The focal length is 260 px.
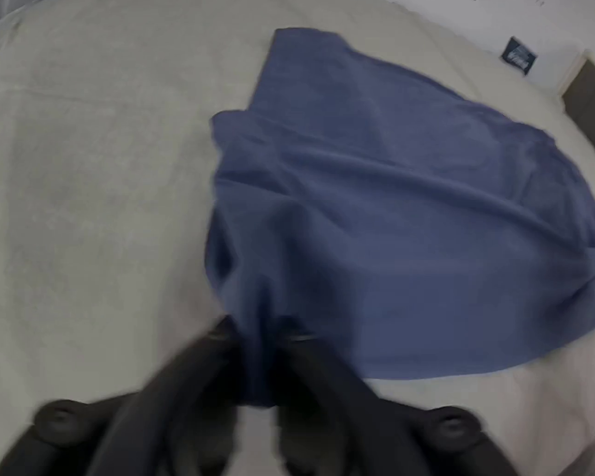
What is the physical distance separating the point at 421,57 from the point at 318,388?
45.4 centimetres

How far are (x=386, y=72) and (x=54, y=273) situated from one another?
37.4 centimetres

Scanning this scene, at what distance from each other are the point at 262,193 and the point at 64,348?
0.144 metres

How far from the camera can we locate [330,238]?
0.158 metres

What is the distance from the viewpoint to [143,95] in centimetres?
16.5

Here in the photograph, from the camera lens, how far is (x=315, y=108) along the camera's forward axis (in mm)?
213

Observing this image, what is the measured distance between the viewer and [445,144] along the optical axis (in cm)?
23.8

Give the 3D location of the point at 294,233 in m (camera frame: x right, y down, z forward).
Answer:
(-0.002, -0.002, 0.153)

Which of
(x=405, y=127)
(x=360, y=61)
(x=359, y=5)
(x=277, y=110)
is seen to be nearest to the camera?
(x=277, y=110)

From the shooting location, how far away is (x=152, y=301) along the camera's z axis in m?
0.115

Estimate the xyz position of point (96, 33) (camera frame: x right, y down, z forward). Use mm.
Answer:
(-249, -253, 191)

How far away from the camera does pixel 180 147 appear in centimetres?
15.4

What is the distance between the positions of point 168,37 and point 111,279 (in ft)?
0.863

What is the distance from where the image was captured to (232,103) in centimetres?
18.0

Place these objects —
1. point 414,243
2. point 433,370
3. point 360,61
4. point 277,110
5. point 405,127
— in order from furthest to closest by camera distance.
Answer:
point 360,61 > point 405,127 > point 277,110 > point 414,243 > point 433,370

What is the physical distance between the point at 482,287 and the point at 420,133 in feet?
0.512

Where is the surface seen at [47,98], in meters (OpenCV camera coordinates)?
(-0.227, -0.121, 0.140)

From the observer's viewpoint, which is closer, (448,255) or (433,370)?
(433,370)

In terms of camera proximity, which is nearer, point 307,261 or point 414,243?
point 307,261

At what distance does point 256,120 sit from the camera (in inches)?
7.22

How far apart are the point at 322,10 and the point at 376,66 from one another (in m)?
0.184

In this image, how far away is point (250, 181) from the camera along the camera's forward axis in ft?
0.503
